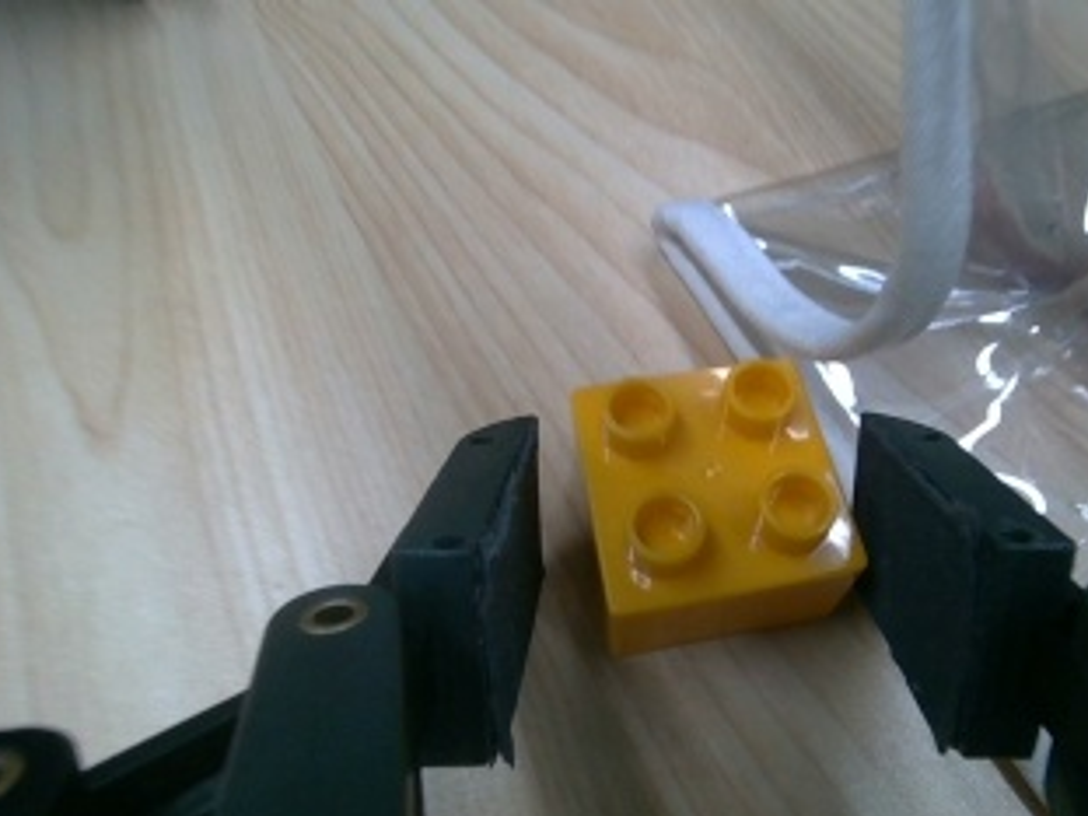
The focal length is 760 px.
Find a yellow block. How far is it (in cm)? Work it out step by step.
Location: (725, 537)
Edge pixels: (594, 522), (839, 484)
Apparent size = sqrt((839 - 594)^2 + (522 - 484)^2) = 248 px
Real size ≈ 2.9 cm
Distance from the camera = focal length * real size / apparent size = 760 * 2.9 / 248 = 8.9 cm
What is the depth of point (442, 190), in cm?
14.8
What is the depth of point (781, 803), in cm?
9.3
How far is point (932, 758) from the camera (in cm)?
9.6
